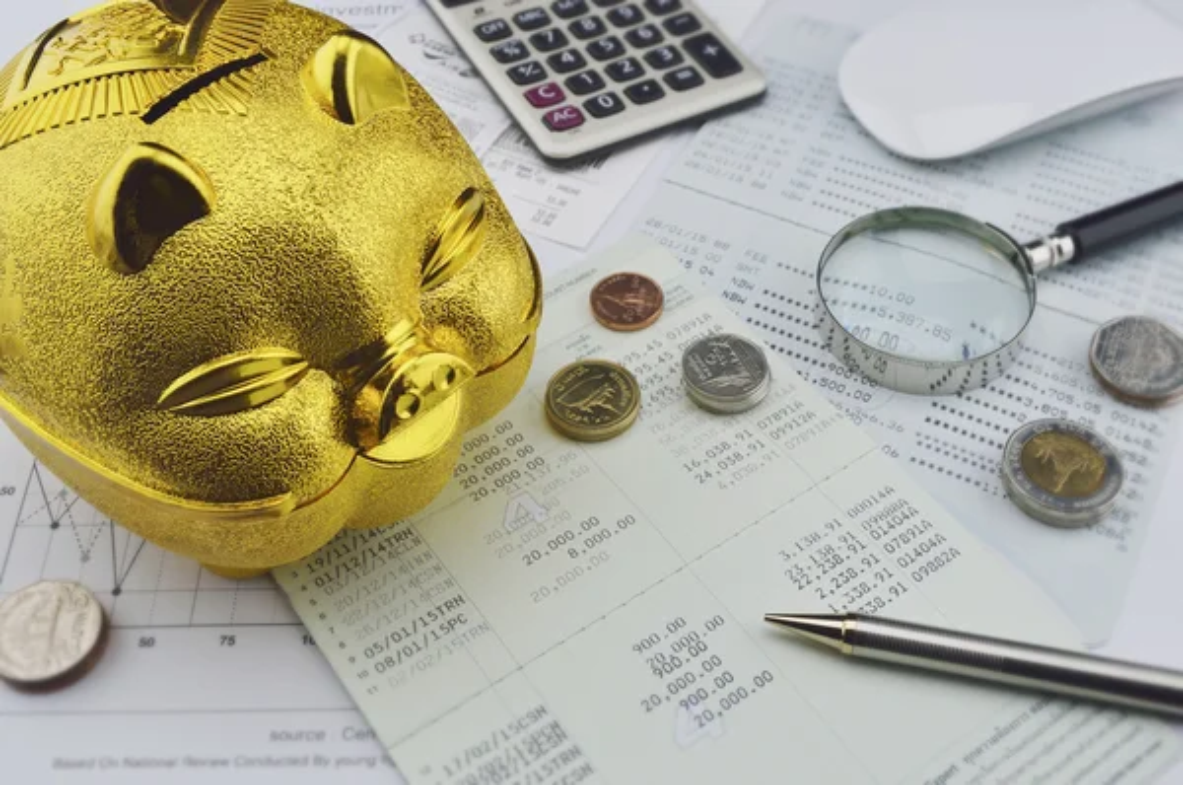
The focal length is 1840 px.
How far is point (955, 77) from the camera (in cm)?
48.0
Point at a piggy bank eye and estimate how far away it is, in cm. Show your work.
Pixel: (235, 383)
Endpoints: (156, 405), (306, 363)
Size in pixels = √((306 − 156)² + (405 − 363)²) = 156 px
True size ≈ 2.8 cm
Distance = focal length × true size ÷ size in pixels = 1840 × 2.8 ÷ 156 = 33.0 cm
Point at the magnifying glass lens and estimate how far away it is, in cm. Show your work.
Pixel: (927, 292)
Endpoints: (821, 277), (1032, 306)
Size in pixels = √((1032 − 821)² + (306 − 277)²) = 213 px
True size ≈ 5.0 cm
Distance = focal length × true size ÷ size in pixels = 1840 × 5.0 ÷ 213 = 43.2 cm
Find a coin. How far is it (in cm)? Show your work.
Pixel: (1061, 474)
Endpoints: (1004, 450), (1116, 496)
Size in pixels = √((1116 − 1004)² + (496 − 450)²) = 121 px
True size ≈ 2.6 cm
Distance = focal length × true size ÷ size in pixels = 1840 × 2.6 ÷ 121 = 39.5 cm
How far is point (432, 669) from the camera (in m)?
0.372
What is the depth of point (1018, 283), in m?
0.436
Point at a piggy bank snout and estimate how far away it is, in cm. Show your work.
Pixel: (405, 397)
Endpoints: (381, 462), (426, 336)
Size in pixels = √((426 − 381)² + (462 − 336)²) = 134 px
True size ≈ 2.5 cm
Distance = focal length × true size ÷ size in pixels = 1840 × 2.5 ÷ 134 = 34.3 cm
